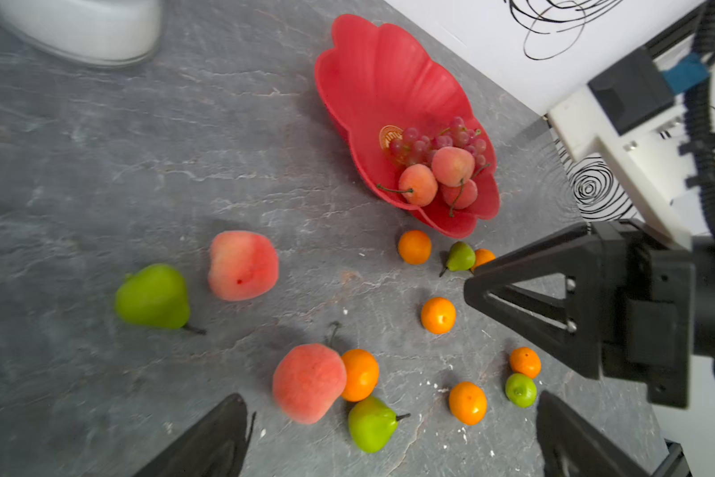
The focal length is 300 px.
**Question:** If you cut out the orange located at (468, 401) and the green pear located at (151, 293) and pasted them in a row reversing their left-to-right order, which would be leftmost, the orange located at (468, 401) or the green pear?
[a] the green pear
[b] the orange
**Answer:** b

**Question:** If you trim the photo inward from its right edge, which gets cut off first, the orange located at (468, 401) or the green pear?
[a] the orange
[b] the green pear
**Answer:** a

**Question:** Looking from the bottom of the picture upward, is the green pear seen later than the orange located at (468, 401)?
[a] no
[b] yes
**Answer:** b

